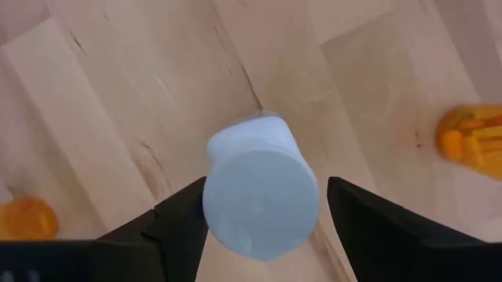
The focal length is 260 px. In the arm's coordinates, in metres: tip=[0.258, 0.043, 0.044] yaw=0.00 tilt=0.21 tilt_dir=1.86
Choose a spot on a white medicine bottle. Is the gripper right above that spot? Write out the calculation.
White medicine bottle: at (260, 205)
Where the gripper would land: (273, 185)
Error right in the picture ≈ -0.005 m
Error up in the picture ≈ 0.003 m
Picture right, in the arm's axes = (cos(yaw), sin(yaw)) = (cos(0.00), sin(0.00)) = (1.000, 0.000)
Picture up, in the arm's axes = (-sin(yaw), cos(yaw)) = (0.000, 1.000)
Move = error right × picture right + error up × picture up = -0.005 × (1.000, 0.000) + 0.003 × (0.000, 1.000) = (-0.005, 0.003) m
Goal = tip + move = (0.258, 0.043) + (-0.005, 0.003) = (0.253, 0.046) m
Length of the move = √((-0.005)² + 0.003²) = 0.006 m
Lined up (within 0.02 m)? 0.006 < 0.02, so yes
